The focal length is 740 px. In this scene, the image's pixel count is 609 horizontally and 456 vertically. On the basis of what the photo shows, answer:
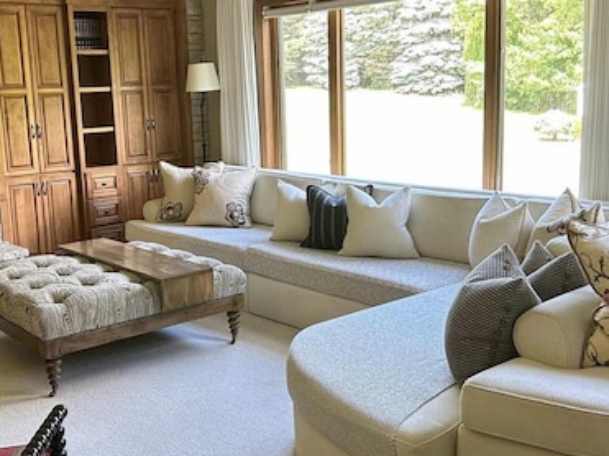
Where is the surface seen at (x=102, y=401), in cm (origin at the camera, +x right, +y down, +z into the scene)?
(-98, 84, 355)

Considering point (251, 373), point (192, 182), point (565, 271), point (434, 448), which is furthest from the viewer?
point (192, 182)

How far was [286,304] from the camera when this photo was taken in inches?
181

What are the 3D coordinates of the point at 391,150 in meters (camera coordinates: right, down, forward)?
(0.63, -0.57, 5.40)

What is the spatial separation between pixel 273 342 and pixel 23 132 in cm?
279

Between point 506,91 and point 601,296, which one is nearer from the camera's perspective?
point 601,296

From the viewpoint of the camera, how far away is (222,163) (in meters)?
6.15

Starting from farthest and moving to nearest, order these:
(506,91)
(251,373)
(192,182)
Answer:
(192,182) > (506,91) > (251,373)

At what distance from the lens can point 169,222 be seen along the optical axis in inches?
229

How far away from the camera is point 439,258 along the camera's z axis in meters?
4.40

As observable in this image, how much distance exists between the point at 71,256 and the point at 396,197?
6.82ft

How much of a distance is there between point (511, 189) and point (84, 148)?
11.4 feet

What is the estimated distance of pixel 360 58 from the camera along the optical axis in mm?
5506

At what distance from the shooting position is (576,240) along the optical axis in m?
2.41

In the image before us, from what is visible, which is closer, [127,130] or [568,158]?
[568,158]

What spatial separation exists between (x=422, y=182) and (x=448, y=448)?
3.08m

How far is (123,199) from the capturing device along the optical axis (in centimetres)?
631

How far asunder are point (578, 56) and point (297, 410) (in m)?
2.74

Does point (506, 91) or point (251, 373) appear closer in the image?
point (251, 373)

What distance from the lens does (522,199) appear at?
4.16m

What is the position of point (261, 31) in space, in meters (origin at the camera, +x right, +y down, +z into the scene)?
(-0.36, -1.64, 6.14)

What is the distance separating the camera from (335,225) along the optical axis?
4.66 meters

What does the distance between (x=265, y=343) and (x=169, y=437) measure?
4.04ft
